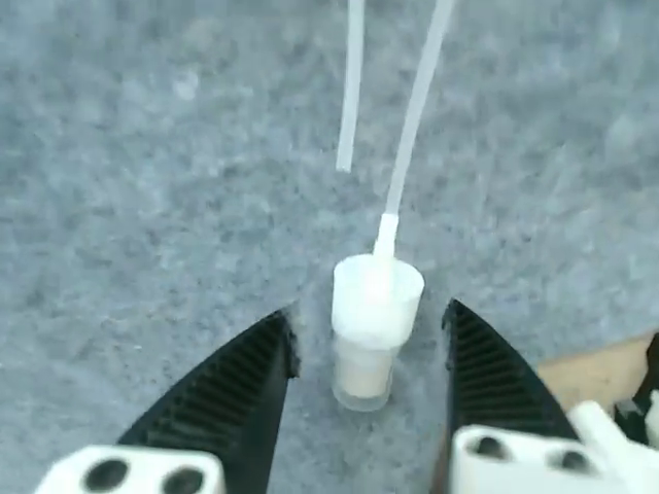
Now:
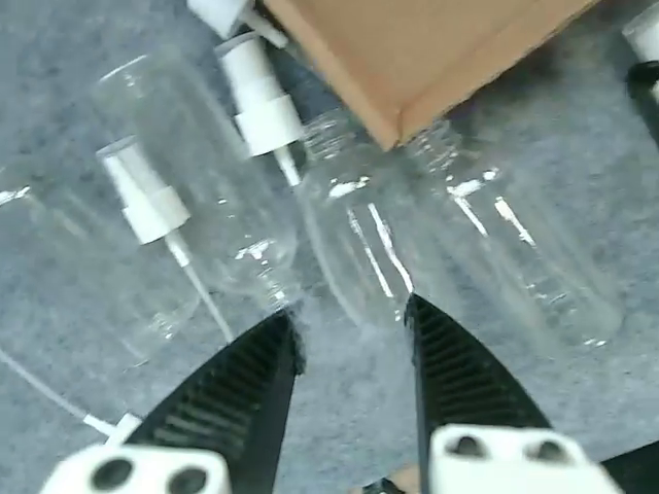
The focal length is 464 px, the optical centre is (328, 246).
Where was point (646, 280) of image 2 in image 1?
out of view
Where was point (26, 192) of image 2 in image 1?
out of view
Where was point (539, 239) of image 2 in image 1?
out of view
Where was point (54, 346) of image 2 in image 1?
out of view
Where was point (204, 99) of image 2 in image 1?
out of view
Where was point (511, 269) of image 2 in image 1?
out of view
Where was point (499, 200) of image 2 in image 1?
out of view
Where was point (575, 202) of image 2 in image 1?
out of view
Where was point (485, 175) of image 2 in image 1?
out of view
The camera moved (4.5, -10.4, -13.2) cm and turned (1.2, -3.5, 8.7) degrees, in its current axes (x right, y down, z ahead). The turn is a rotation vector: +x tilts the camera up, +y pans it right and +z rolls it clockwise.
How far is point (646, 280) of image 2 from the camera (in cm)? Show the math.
Same point in image 1: out of view, so can't triangulate
Estimated depth ≈ 21.4 cm
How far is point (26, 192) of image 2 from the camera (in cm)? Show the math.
Same point in image 1: out of view, so can't triangulate
Estimated depth ≈ 20.6 cm
